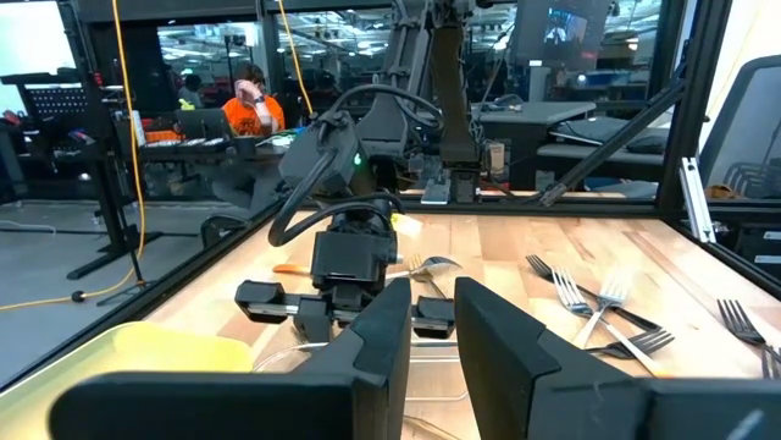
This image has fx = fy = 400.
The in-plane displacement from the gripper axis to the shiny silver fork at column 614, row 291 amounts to 24.5 centimetres to the right and 17.4 centimetres down.
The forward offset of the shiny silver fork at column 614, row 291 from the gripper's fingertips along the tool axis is 30.8 centimetres.
